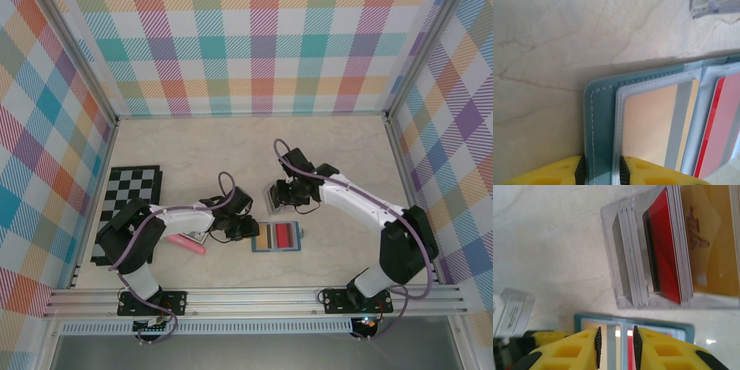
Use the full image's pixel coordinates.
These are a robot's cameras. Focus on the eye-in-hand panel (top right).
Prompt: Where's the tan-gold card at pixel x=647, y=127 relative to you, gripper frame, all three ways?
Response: Right: 2.4 cm, up: 1.2 cm, forward: 1.5 cm.

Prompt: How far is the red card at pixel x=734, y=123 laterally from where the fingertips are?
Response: Right: 10.6 cm.

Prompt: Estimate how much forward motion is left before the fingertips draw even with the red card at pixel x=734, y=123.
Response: 5.6 cm.

